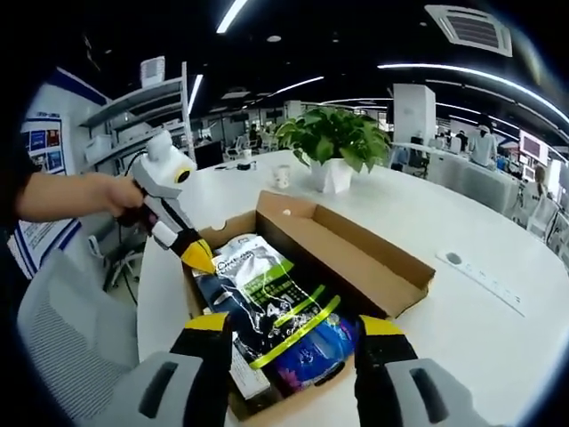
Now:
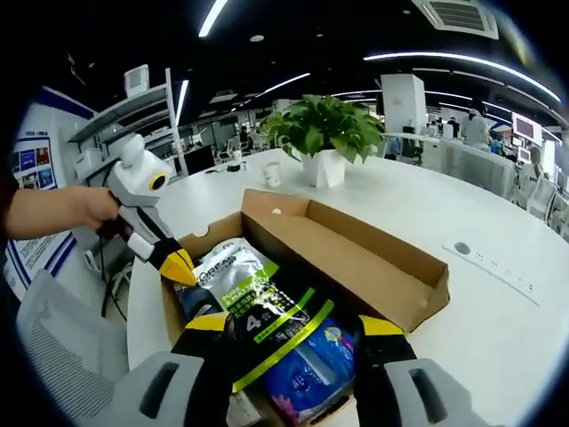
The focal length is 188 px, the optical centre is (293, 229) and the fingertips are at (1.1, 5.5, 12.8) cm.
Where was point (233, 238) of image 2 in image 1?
[247, 234]
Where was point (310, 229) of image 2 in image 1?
[316, 230]
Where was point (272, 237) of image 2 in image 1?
[285, 236]
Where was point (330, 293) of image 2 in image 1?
[335, 288]
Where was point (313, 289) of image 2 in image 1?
[324, 285]
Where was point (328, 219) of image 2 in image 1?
[332, 223]
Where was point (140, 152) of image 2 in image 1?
[167, 147]
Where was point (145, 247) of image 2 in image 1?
[169, 235]
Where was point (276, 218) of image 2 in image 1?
[286, 218]
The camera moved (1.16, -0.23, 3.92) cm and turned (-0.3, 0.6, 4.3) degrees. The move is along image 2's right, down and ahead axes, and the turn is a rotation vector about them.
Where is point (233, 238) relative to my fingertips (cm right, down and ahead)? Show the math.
Match in image 1: (247, 234)
Lens distortion: too large to triangulate
Estimated depth ~ 29.4 cm
Right of the camera ~ -9.7 cm
Down from the camera ~ 1.5 cm
Offset = (right, down, depth) - fingertips = (-9.7, 1.5, 29.4) - (1.1, 5.5, 12.8) = (-10.8, -4.0, 16.6) cm
Between the fingers? no
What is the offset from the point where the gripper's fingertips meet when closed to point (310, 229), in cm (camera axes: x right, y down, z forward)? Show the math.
Match in image 1: (316, 230)
Lens distortion: small
With the camera's turn undone = (316, 230) rotated by (0.3, -0.6, -4.3) degrees = (314, 227)
Parallax in x = 314 - 310 = 4 px, too small to triangulate
Estimated depth ~ 31.9 cm
Right of the camera ~ 3.0 cm
Down from the camera ~ -0.1 cm
Offset = (right, down, depth) - fingertips = (3.0, -0.1, 31.9) - (1.1, 5.5, 12.8) = (1.9, -5.6, 19.1) cm
Between the fingers? no
